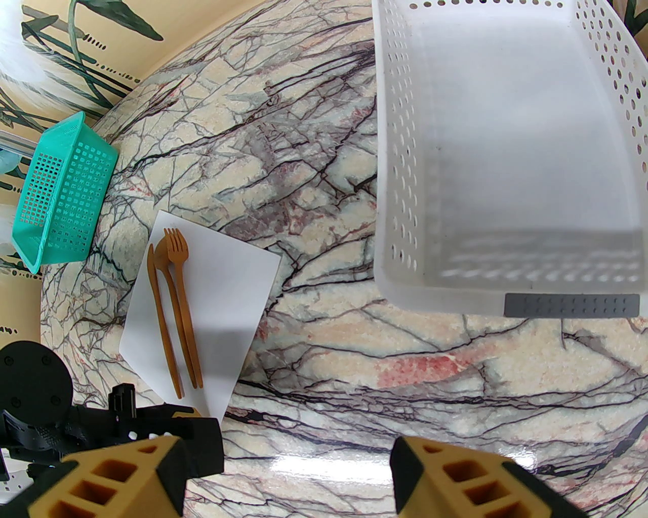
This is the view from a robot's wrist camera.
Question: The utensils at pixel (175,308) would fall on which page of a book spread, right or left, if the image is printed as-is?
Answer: left

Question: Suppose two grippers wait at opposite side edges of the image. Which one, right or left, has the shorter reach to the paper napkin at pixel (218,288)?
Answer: left

